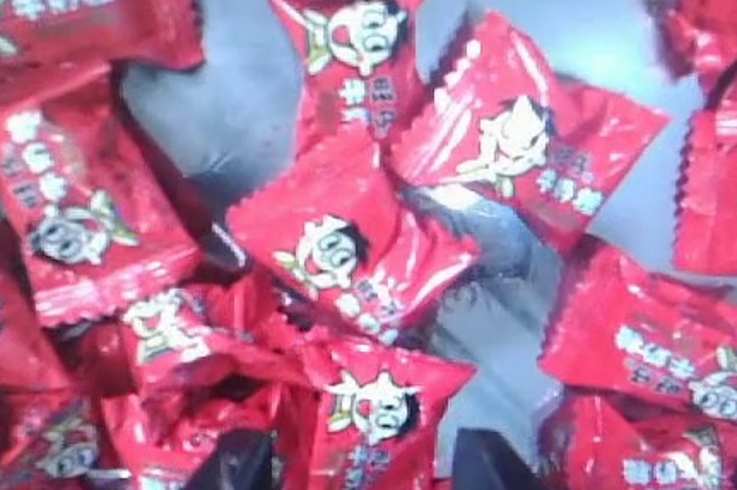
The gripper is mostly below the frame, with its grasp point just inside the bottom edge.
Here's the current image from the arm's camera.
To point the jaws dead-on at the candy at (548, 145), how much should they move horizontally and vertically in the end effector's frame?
Right 0.029 meters, up 0.042 meters
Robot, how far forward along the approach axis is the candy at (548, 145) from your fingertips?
0.033 meters
